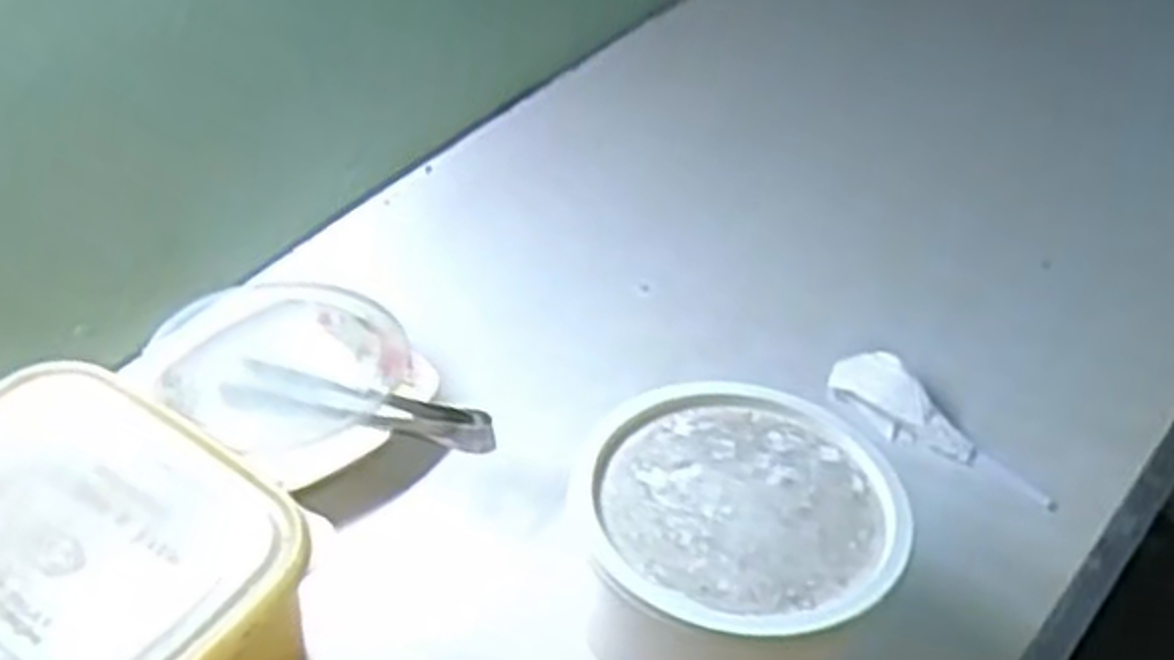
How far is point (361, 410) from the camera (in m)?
0.772
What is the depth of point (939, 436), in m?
0.781
